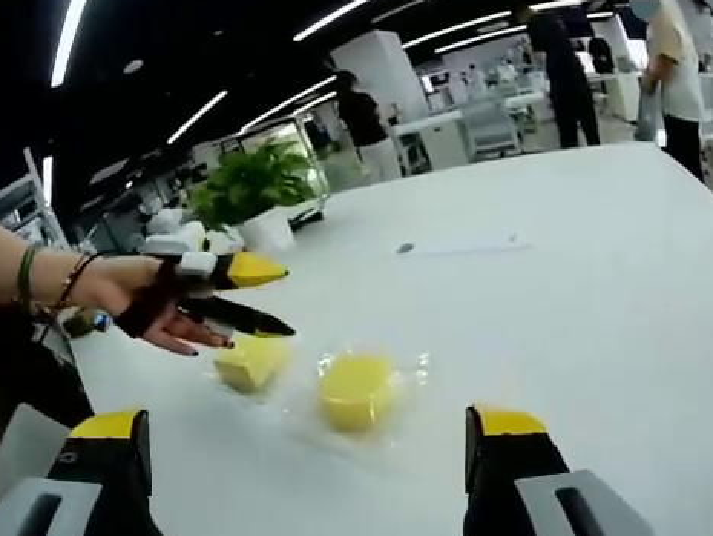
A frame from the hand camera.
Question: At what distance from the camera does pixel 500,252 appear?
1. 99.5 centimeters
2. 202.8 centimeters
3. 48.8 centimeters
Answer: 3

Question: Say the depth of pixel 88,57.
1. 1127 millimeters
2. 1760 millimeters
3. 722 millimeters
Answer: 2

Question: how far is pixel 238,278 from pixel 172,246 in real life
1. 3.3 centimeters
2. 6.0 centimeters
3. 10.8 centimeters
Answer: 3

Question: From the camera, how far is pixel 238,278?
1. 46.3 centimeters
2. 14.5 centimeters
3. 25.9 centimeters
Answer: 3

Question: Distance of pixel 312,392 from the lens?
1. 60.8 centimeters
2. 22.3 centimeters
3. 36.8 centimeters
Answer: 3

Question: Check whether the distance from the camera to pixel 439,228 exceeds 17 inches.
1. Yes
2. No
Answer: 1

